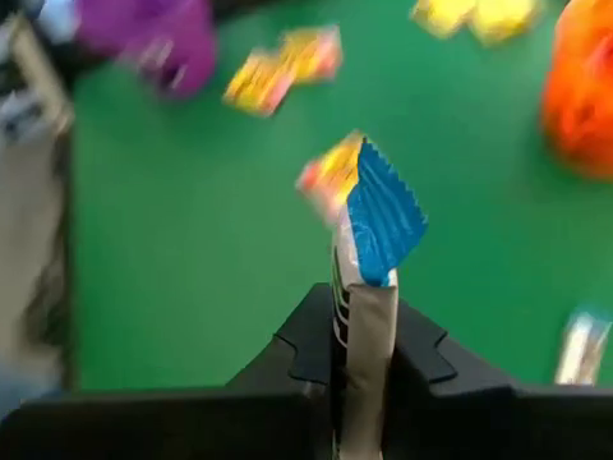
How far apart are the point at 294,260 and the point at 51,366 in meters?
0.286

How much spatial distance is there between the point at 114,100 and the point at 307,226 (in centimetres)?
38.0

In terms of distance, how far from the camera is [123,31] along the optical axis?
0.572 m

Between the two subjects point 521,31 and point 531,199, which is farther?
point 521,31

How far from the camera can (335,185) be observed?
0.489 m

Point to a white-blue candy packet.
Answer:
[373, 224]

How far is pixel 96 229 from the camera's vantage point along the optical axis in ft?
1.738

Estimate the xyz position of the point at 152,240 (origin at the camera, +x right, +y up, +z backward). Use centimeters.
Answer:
(-18.7, -1.3, -50.7)

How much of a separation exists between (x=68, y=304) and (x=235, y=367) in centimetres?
22.4

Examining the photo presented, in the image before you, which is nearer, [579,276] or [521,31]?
[579,276]

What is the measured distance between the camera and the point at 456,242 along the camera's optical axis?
17.25 inches

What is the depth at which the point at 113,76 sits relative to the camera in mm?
652

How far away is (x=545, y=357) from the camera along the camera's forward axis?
376mm

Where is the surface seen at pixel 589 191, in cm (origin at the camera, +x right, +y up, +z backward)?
(30.3, 4.2, -43.6)

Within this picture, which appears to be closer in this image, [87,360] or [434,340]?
[434,340]

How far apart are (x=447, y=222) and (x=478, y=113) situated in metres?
0.156

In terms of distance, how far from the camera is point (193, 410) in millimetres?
34

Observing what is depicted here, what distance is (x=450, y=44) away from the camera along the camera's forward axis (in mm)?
556
